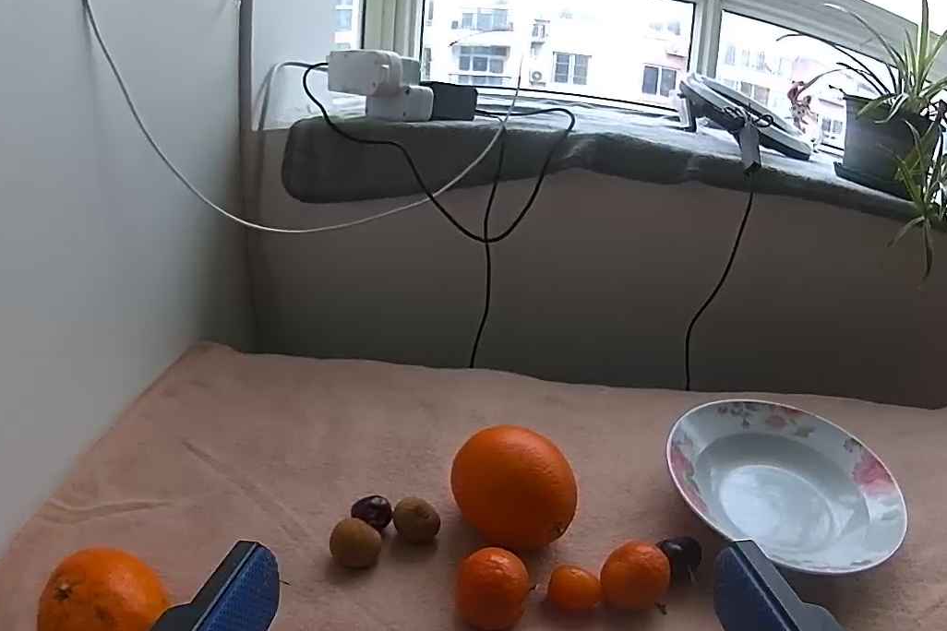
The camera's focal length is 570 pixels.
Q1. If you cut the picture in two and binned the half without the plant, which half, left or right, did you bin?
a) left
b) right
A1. a)

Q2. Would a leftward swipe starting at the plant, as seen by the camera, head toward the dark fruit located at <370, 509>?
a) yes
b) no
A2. a)

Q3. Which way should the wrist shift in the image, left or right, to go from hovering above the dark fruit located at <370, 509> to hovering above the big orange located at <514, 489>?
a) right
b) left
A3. a)

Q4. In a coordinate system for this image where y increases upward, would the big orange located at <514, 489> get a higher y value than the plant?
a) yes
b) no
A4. b)

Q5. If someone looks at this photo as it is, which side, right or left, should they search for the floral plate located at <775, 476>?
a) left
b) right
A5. b)

